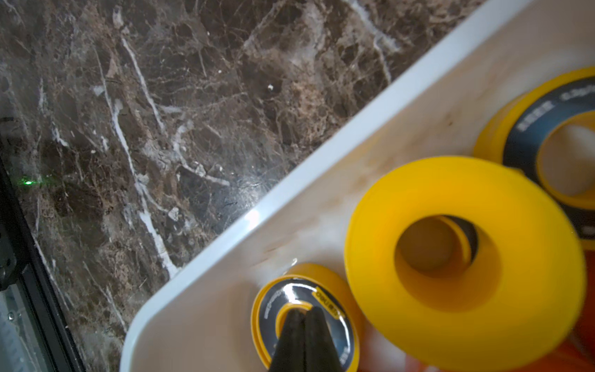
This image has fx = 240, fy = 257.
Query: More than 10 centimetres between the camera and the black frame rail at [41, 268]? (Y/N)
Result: Y
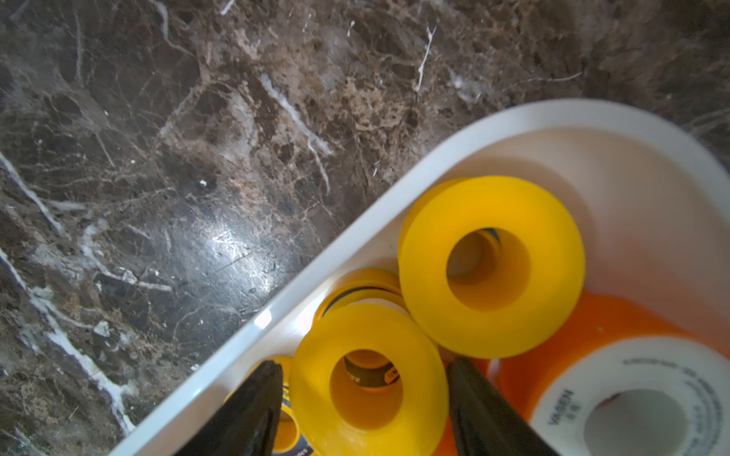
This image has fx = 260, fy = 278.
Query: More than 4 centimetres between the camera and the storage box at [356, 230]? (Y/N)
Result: Y
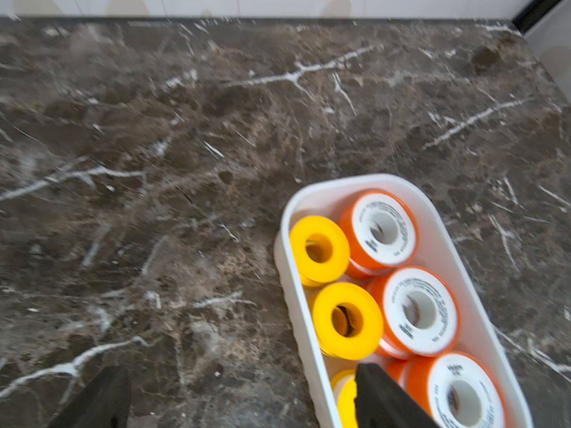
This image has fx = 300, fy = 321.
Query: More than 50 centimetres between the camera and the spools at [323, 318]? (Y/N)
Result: N
